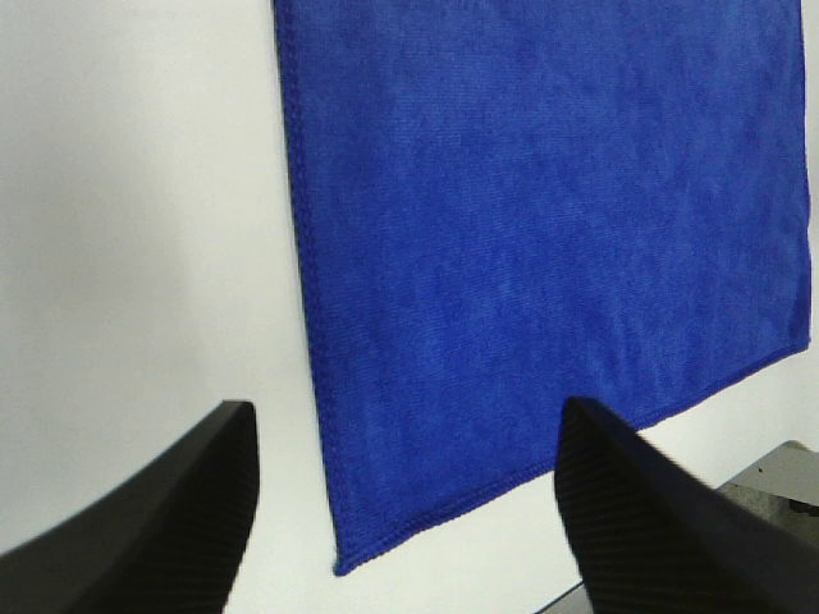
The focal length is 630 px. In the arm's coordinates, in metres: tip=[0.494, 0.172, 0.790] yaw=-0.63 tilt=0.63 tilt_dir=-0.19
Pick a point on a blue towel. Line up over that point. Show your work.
Blue towel: at (550, 192)
Going straight down, the gripper lands at: (269, 368)
Error right in the picture ≈ 0.118 m
Error up in the picture ≈ 0.052 m
Picture right, in the arm's axes = (cos(yaw), sin(yaw)) = (cos(-0.63), sin(-0.63)) = (0.808, -0.589)
Picture up, in the arm's axes = (-sin(yaw), cos(yaw)) = (0.589, 0.808)
Move = error right × picture right + error up × picture up = 0.118 × (0.808, -0.589) + 0.052 × (0.589, 0.808) = (0.126, -0.027) m
Target = tip + move = (0.494, 0.172) + (0.126, -0.027) = (0.620, 0.145) m
Distance to move = √(0.126² + (-0.027)²) = 0.129 m
Lined up already (within 0.02 m)? 0.129 ≥ 0.02, so no
